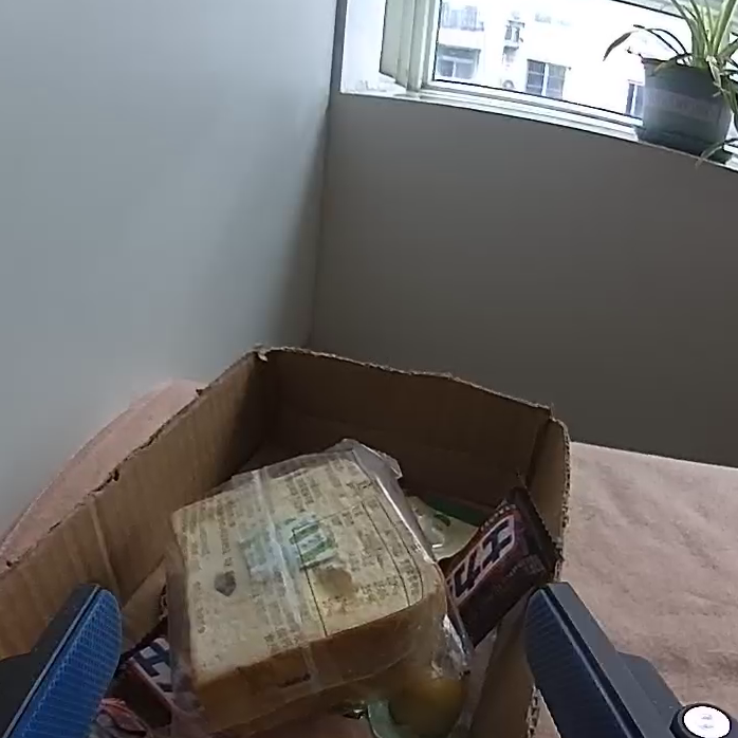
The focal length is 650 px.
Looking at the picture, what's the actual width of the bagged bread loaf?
8.5 centimetres
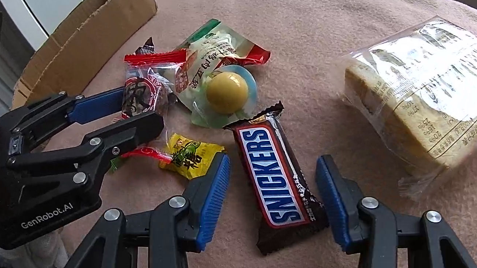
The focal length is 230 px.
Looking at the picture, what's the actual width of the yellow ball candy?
2.9 centimetres
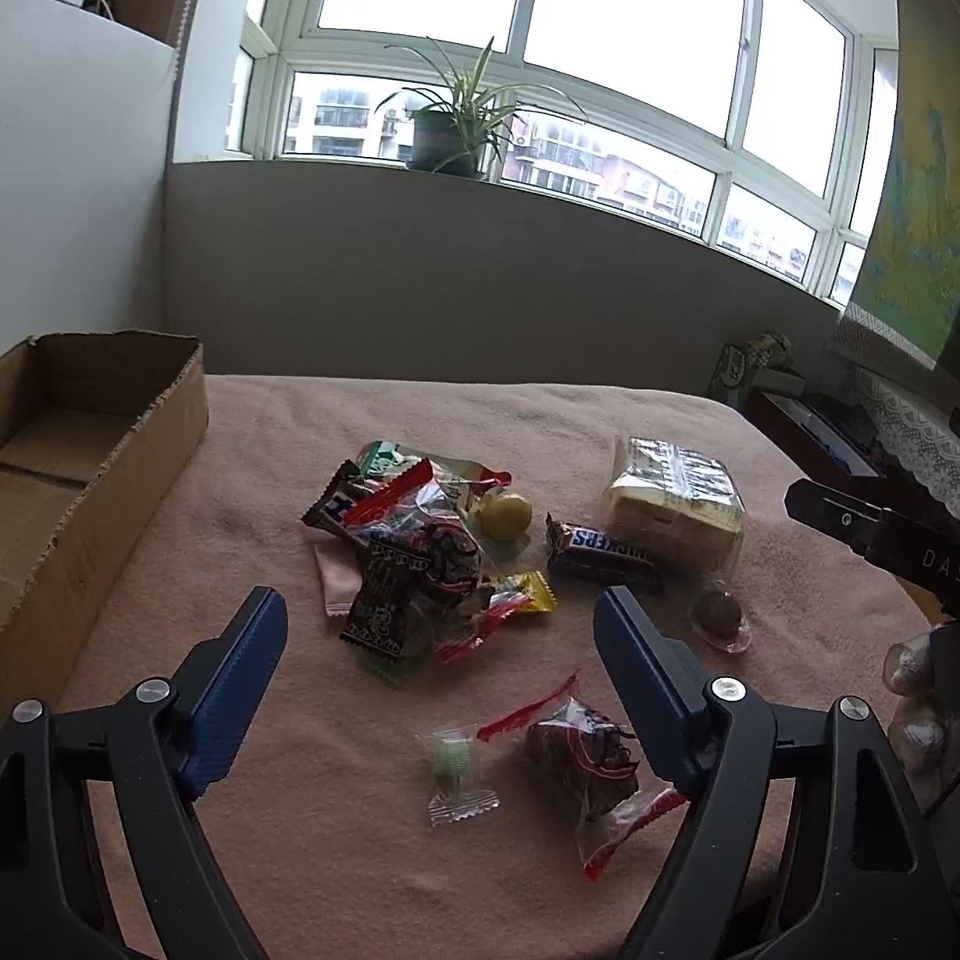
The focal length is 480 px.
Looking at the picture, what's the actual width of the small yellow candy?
3.0 centimetres
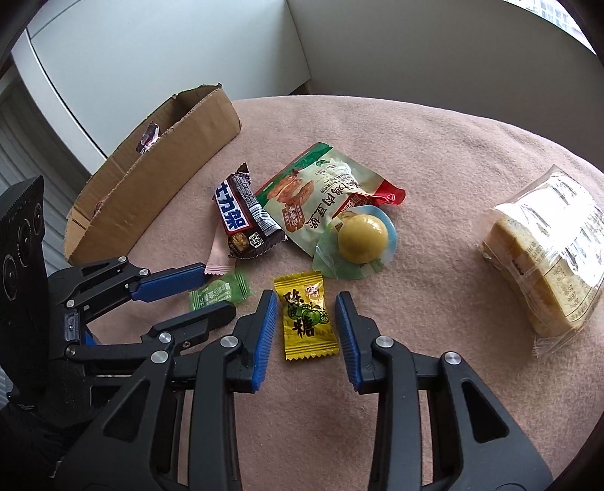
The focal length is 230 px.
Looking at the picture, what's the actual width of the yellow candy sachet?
2.4 centimetres
